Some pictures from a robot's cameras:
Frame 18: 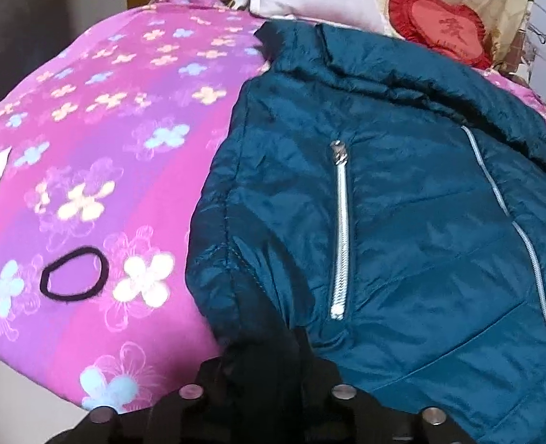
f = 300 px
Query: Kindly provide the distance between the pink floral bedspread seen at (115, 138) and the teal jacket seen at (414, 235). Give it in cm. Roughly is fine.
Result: A string stretched from the pink floral bedspread seen at (115, 138) to the teal jacket seen at (414, 235) would measure 26 centimetres.
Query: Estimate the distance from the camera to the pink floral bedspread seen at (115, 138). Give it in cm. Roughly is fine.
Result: The pink floral bedspread seen at (115, 138) lies at roughly 25 centimetres from the camera.
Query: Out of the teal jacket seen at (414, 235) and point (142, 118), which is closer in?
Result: In the comparison between the teal jacket seen at (414, 235) and point (142, 118), the closer to the camera is the teal jacket seen at (414, 235).
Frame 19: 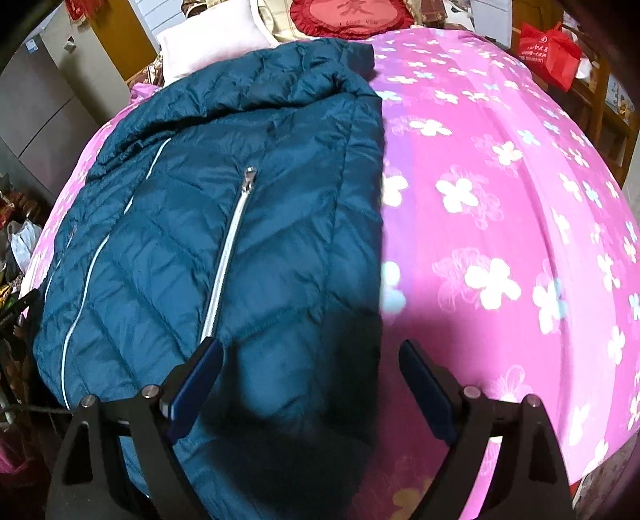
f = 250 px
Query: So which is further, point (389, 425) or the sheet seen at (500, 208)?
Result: Comparing the sheet seen at (500, 208) and point (389, 425), the more distant object is the sheet seen at (500, 208).
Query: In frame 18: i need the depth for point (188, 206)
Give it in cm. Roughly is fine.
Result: Point (188, 206) lies at roughly 20 centimetres from the camera.
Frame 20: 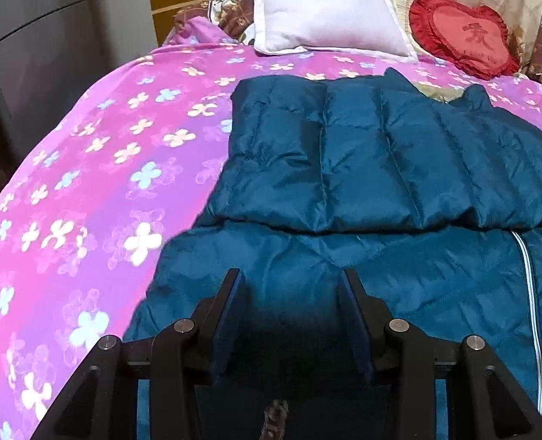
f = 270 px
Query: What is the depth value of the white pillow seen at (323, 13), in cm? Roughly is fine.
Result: Along the camera's viewing axis, the white pillow seen at (323, 13) is 48 centimetres out.
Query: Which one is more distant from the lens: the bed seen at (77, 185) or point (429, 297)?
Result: Between the bed seen at (77, 185) and point (429, 297), the greater distance from the camera belongs to the bed seen at (77, 185).
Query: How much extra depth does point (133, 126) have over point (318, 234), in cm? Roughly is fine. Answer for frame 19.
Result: The depth of point (133, 126) minus the depth of point (318, 234) comes out to 12 centimetres.
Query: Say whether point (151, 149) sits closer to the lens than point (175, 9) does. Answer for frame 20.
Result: Yes.
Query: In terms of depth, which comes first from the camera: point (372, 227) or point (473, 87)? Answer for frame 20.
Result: The nearer to the camera, of point (372, 227) and point (473, 87), is point (372, 227).
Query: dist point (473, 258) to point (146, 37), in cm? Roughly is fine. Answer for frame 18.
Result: The direct distance between point (473, 258) and point (146, 37) works out to 61 centimetres.
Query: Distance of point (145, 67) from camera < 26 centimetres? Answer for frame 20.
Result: No.
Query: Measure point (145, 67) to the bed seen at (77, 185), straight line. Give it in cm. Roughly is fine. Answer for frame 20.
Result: distance from point (145, 67) to the bed seen at (77, 185) is roughly 34 centimetres
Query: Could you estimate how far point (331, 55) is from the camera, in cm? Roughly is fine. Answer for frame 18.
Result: Looking through the camera, point (331, 55) is about 30 centimetres away.
